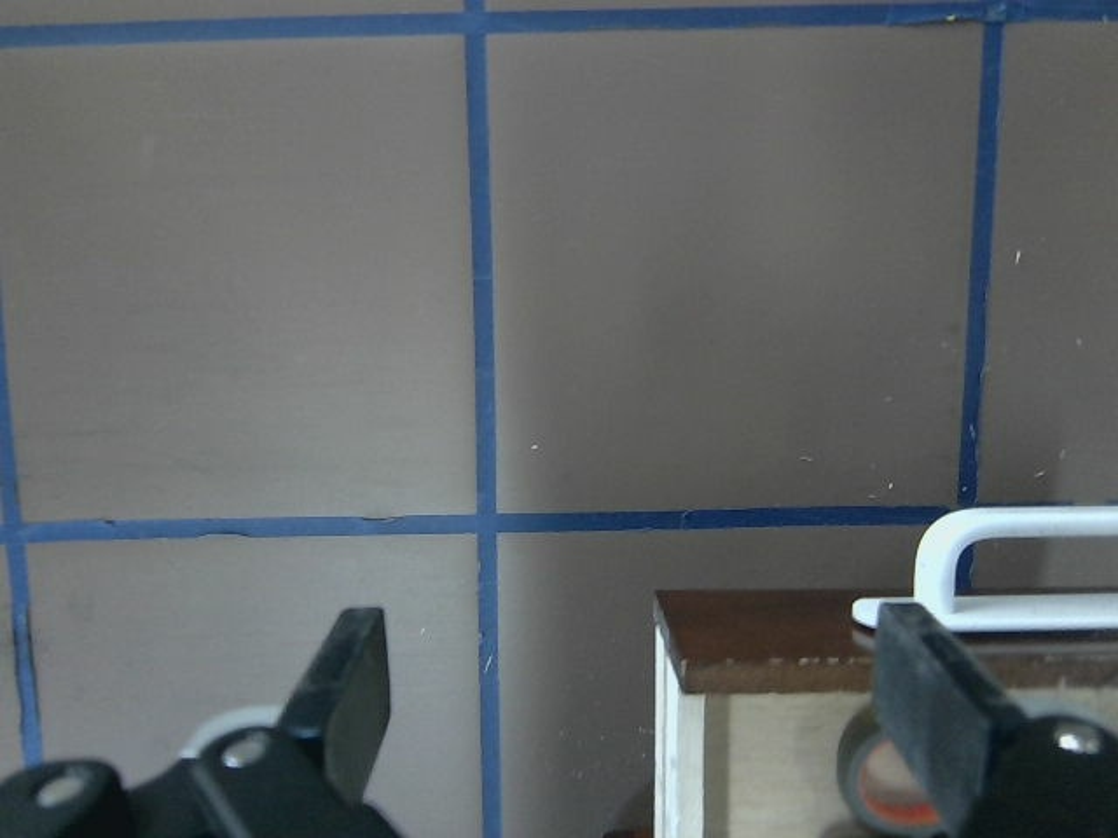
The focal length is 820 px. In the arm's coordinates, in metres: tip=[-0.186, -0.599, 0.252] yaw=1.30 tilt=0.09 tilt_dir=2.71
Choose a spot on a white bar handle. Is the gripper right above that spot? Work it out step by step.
White bar handle: at (1042, 611)
Spot straight below the gripper: (600, 436)
Gap right in the image ≈ 0.152 m
Gap up in the image ≈ -0.047 m
Image right, in the arm's axes = (cos(yaw), sin(yaw)) = (cos(1.30), sin(1.30)) = (0.267, 0.964)
Image up, in the arm's axes = (-sin(yaw), cos(yaw)) = (-0.964, 0.267)
Move = gap right × image right + gap up × image up = 0.152 × (0.267, 0.964) + (-0.047) × (-0.964, 0.267) = (0.086, 0.134) m
Goal = tip + move = (-0.186, -0.599) + (0.086, 0.134) = (-0.100, -0.465) m
Distance to move = √(0.086² + 0.134²) = 0.159 m
Lined up (within 0.02 m)? 0.159 ≥ 0.02, so no
